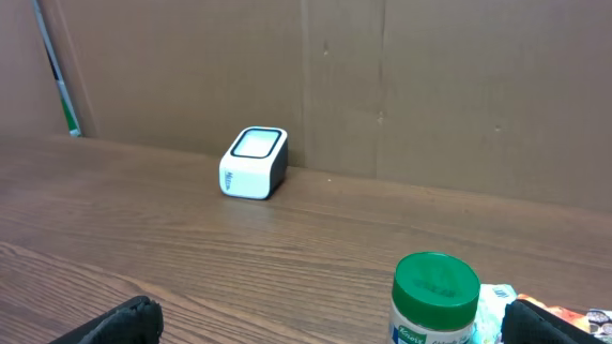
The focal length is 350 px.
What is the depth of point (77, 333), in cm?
6.9
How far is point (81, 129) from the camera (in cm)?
94.8
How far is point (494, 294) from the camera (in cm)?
33.6
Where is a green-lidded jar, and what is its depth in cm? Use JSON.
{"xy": [435, 287], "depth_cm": 25.8}
